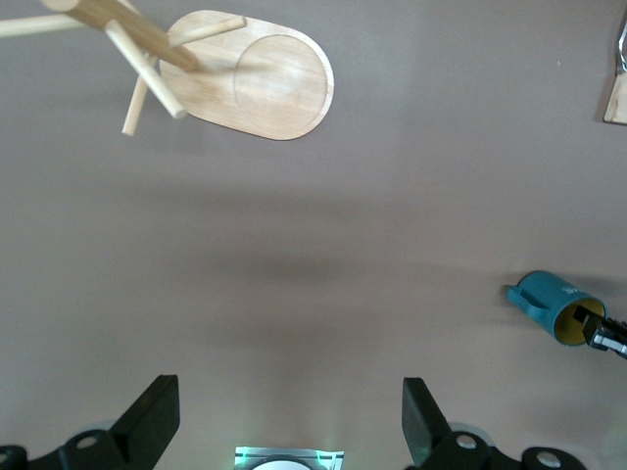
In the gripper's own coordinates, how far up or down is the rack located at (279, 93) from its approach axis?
Up by 221 mm.
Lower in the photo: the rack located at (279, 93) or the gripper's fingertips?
The gripper's fingertips.
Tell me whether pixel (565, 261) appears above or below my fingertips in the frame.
Above.
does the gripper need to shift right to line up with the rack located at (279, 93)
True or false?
False.
